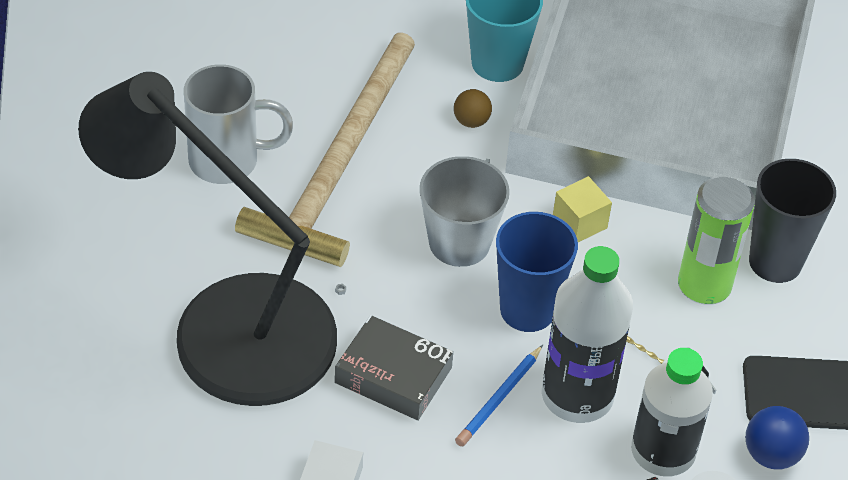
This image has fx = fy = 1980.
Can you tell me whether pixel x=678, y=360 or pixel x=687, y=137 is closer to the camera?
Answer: pixel x=678, y=360
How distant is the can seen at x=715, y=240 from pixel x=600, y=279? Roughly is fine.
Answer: 0.2 m
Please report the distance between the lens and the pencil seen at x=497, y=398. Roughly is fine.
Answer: 1.8 m
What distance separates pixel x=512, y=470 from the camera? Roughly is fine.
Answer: 1.8 m
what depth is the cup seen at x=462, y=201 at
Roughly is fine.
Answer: 1.9 m
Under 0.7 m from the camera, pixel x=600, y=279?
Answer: no
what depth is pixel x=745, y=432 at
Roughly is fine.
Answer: 1.8 m
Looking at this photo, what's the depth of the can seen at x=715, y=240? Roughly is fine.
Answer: 1.8 m
